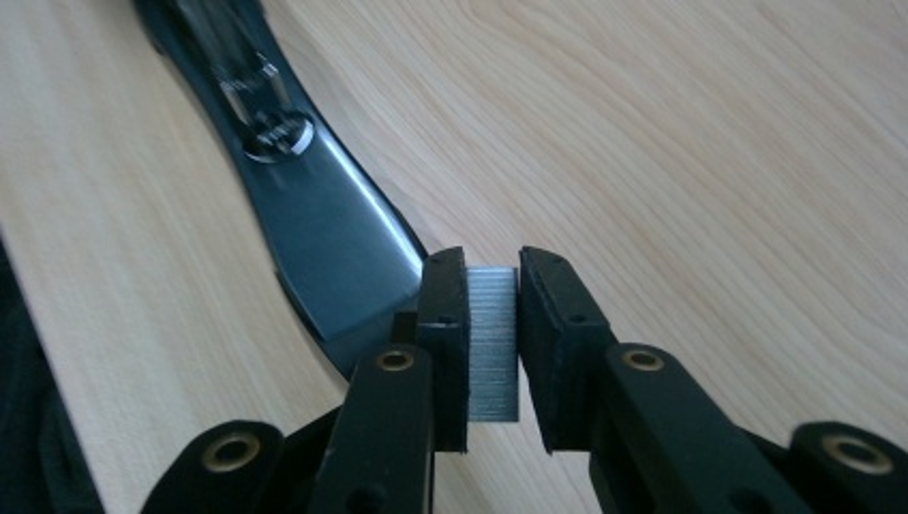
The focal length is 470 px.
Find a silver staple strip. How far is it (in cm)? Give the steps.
Position in the image: (489, 279)
Endpoints: (491, 266), (494, 420)
Span in the image = √((494 − 491)² + (420 − 266)²) = 154 px
Actual span ≈ 3.4 cm
Distance from the camera = focal length × actual span ÷ span in the image = 470 × 3.4 ÷ 154 = 10.4 cm
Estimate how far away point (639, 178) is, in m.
0.199
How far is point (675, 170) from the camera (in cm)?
20.2
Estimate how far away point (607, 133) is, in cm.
20.8
